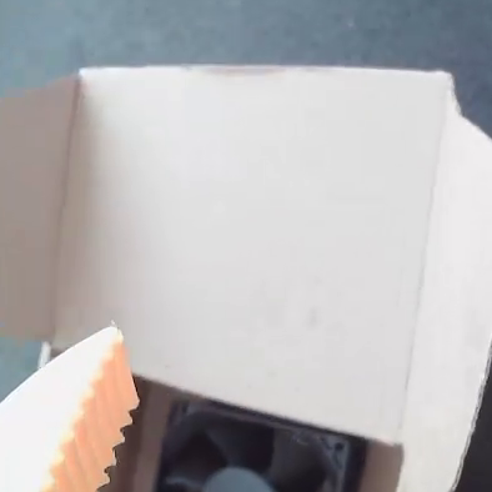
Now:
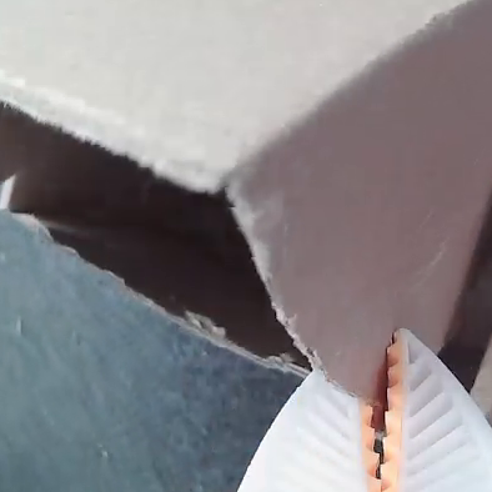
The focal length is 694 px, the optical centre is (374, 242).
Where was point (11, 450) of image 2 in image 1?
out of view
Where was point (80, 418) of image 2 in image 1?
out of view
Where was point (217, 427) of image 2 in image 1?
out of view
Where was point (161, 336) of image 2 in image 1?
out of view
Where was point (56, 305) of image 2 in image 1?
out of view
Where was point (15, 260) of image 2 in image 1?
out of view
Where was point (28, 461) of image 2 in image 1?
out of view
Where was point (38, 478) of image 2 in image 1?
out of view
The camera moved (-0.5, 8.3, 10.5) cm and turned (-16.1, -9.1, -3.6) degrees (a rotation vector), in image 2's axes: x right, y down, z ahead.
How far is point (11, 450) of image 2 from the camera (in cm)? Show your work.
In image 1: out of view, so can't triangulate
Depth ≈ 33.7 cm
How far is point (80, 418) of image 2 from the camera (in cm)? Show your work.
In image 1: out of view, so can't triangulate
Depth ≈ 30.9 cm
